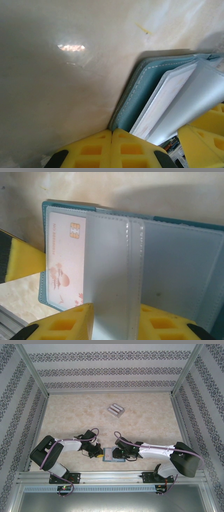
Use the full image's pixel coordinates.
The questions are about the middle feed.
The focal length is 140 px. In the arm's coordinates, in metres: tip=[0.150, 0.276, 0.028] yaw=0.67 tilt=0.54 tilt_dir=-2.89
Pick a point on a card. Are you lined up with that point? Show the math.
Card: at (64, 259)
Where the gripper would land: (113, 309)
Gap right in the image ≈ -0.054 m
Gap up in the image ≈ 0.026 m
Image right, in the arm's axes = (cos(yaw), sin(yaw)) = (cos(0.67), sin(0.67)) = (0.784, 0.621)
Image up, in the arm's axes = (-sin(yaw), cos(yaw)) = (-0.621, 0.784)
Move = gap right * image right + gap up * image up = -0.054 * (0.784, 0.621) + 0.026 * (-0.621, 0.784) = (-0.058, -0.013) m
New position = tip + move = (0.150, 0.276) + (-0.058, -0.013) = (0.092, 0.263) m
Length of the move = sqrt((-0.058)^2 + (-0.013)^2) = 0.059 m
Lined up (within 0.02 m)? 0.059 >= 0.02, so no
